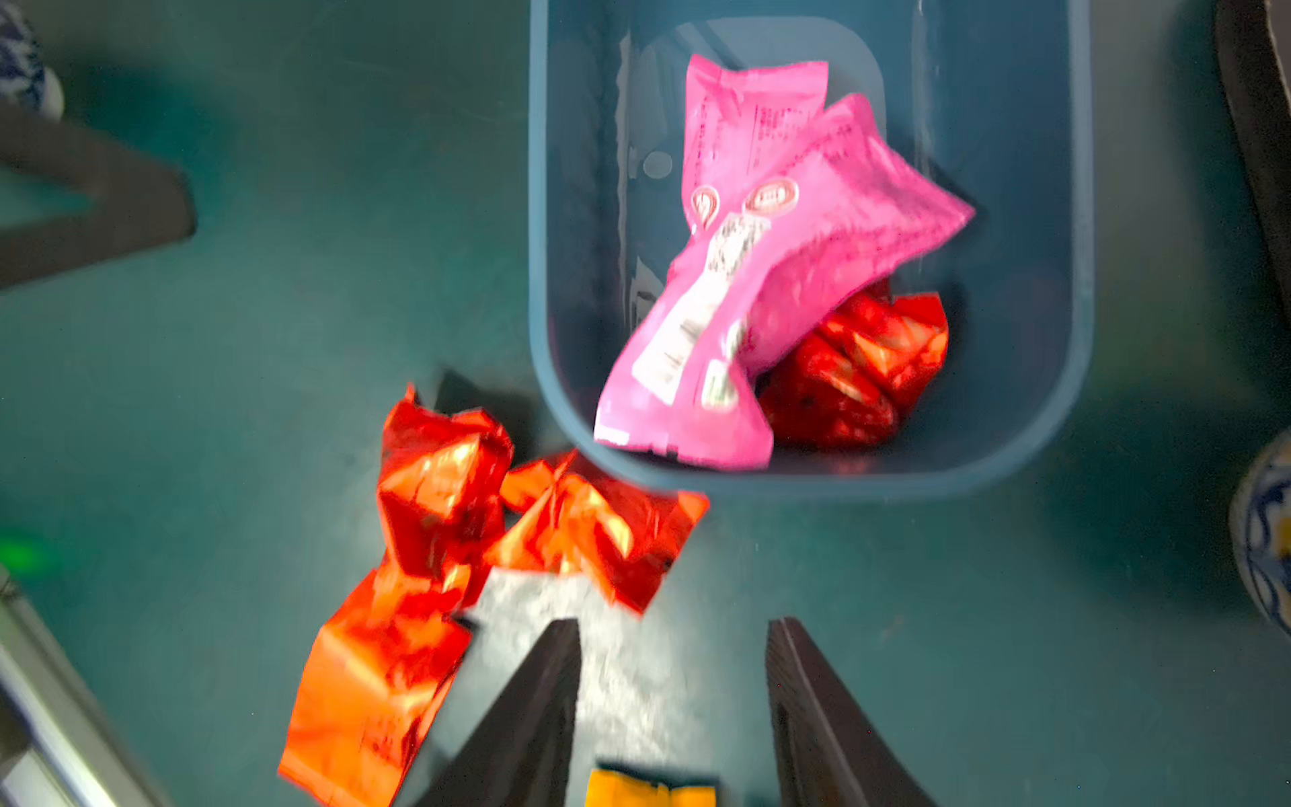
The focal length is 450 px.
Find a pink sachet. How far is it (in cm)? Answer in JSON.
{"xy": [840, 211], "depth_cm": 13.3}
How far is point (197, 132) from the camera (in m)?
0.230
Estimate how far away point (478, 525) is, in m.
0.184
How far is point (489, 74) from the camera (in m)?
0.221
